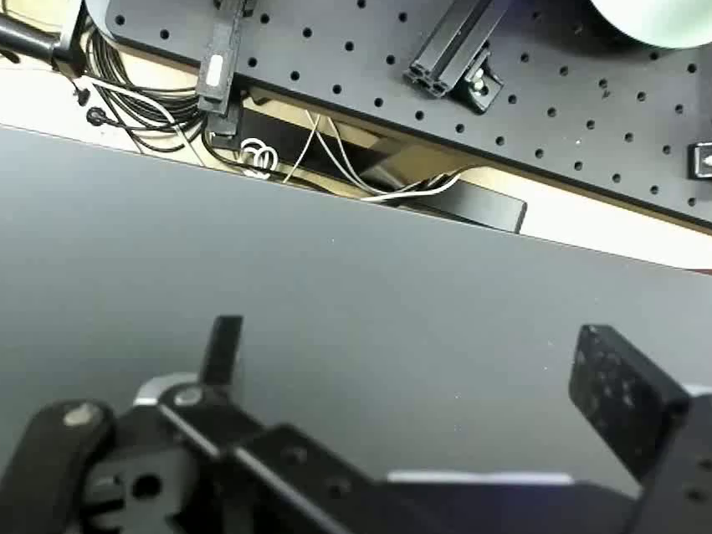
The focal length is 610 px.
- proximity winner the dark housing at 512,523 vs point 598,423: the dark housing at 512,523
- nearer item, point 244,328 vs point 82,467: point 82,467
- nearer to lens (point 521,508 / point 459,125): point 521,508
